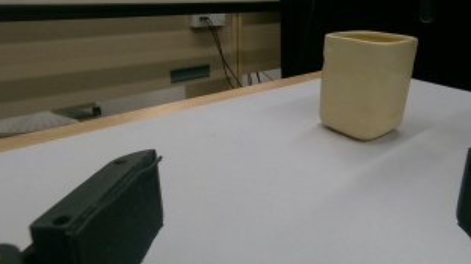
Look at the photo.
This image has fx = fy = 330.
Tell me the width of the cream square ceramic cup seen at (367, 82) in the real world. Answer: 9.4 cm.
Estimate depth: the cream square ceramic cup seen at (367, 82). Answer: 33.0 cm.
